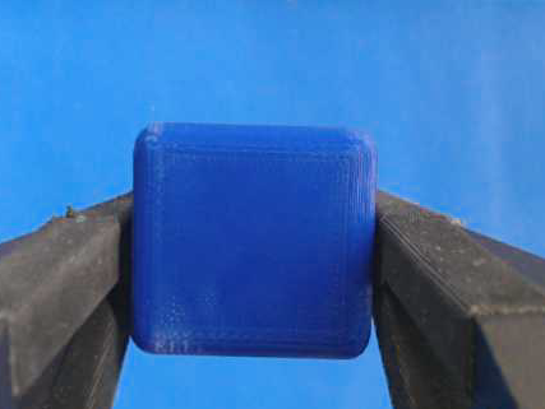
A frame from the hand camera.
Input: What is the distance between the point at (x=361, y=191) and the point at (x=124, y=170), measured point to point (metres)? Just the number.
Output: 0.21
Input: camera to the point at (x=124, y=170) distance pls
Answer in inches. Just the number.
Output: 13
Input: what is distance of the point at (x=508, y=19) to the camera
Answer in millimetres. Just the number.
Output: 350
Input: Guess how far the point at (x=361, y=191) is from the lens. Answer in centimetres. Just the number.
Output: 14
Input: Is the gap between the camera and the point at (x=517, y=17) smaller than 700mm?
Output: yes
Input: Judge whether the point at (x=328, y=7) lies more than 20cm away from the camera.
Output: yes
